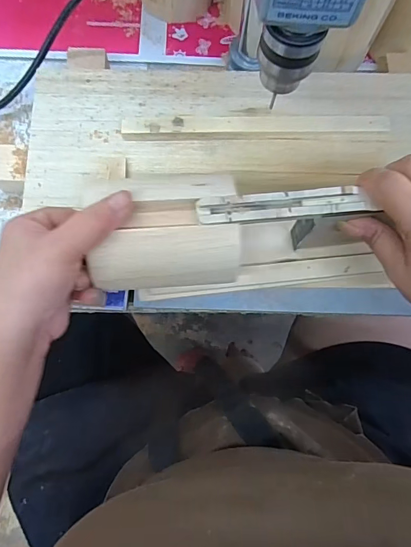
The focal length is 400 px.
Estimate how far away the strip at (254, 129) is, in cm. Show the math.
Endpoints: (120, 128), (390, 128)
True size: about 24.8 cm
Size in pixels = 390 - 120 = 270 px
Distance = focal length * true size / size in pixels = 400 * 24.8 / 270 = 36.7 cm
